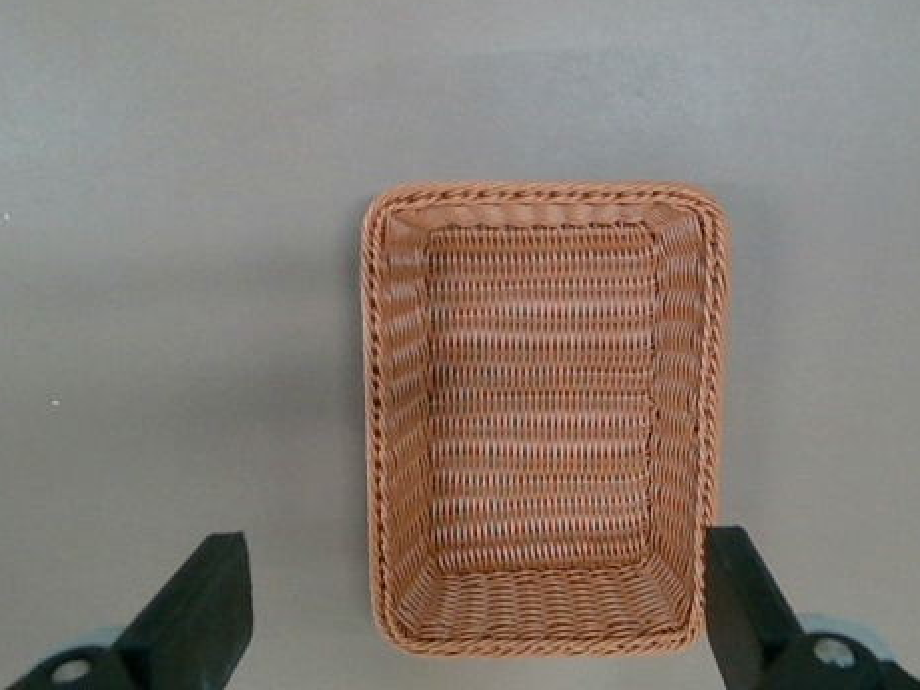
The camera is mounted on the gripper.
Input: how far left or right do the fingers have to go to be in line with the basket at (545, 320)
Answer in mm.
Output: right: 27 millimeters
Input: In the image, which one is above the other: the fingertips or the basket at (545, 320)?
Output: the basket at (545, 320)
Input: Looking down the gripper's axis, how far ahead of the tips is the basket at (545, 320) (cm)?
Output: about 41.6 centimeters
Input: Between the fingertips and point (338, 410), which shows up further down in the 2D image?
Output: the fingertips
